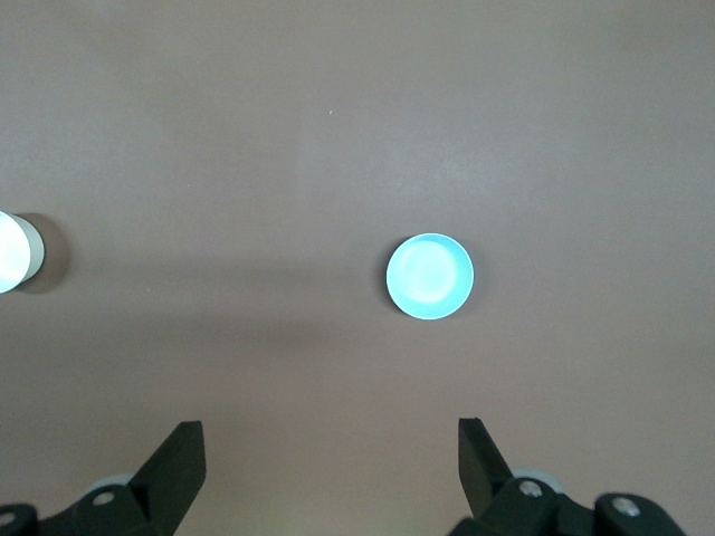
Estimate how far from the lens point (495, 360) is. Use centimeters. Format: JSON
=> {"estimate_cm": 65}
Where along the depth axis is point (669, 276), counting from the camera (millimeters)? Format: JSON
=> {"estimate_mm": 634}
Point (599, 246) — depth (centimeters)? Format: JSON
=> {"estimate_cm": 63}
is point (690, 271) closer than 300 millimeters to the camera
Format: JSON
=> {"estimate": false}
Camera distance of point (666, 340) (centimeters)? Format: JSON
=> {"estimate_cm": 65}
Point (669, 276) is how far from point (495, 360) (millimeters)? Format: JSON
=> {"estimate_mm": 284}
